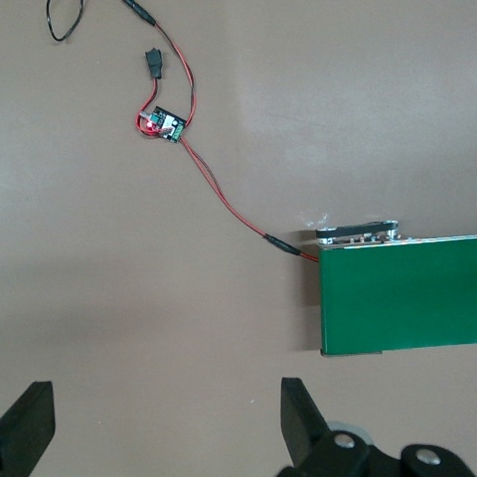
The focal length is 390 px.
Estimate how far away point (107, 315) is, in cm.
59.8
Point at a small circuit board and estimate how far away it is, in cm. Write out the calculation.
Position in the image: (172, 124)
Endpoints: (150, 117), (181, 132)
Apparent span = √((181 − 150)² + (132 − 117)²) = 34 px
True span ≈ 4.8 cm
Depth = focal length × true span / apparent span = 390 × 4.8 / 34 = 55.1 cm
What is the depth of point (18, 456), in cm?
11.9
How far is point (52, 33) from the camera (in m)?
0.54
